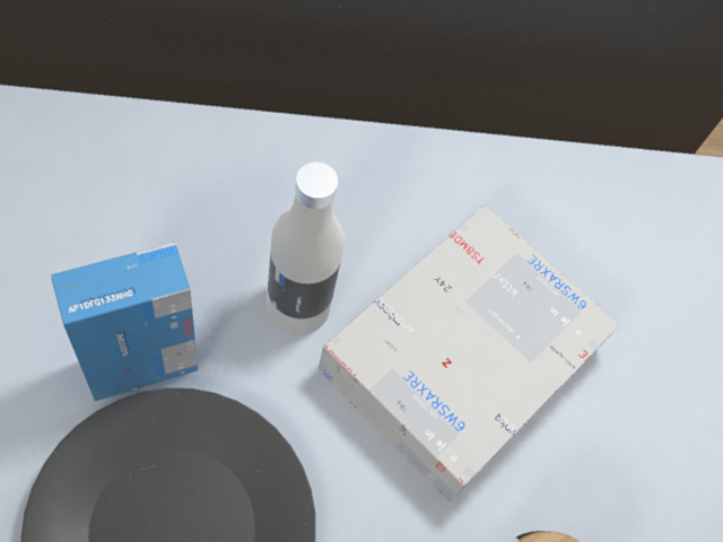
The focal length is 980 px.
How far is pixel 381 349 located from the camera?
33.20 inches

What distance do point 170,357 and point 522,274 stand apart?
323 millimetres

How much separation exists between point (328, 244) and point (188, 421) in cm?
21.1

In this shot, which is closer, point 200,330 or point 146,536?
point 146,536

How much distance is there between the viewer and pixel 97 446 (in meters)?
0.826

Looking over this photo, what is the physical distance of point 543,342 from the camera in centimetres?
86.4

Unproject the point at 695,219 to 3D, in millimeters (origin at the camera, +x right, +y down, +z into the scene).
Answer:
(345, -53, 1012)

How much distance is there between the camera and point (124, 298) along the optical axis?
71.0 cm

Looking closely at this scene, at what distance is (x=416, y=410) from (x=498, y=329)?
108 millimetres

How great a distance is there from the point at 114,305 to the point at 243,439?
0.651ft

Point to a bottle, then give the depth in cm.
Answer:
[305, 254], 76.8 cm

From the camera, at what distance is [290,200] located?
3.169 feet

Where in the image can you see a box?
[129,320]

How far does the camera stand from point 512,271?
2.924ft

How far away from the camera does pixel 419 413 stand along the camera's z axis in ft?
2.698

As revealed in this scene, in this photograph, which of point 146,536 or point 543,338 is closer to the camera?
point 146,536

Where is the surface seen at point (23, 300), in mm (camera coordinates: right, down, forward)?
(-308, 27, 888)

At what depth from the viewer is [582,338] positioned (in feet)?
2.856
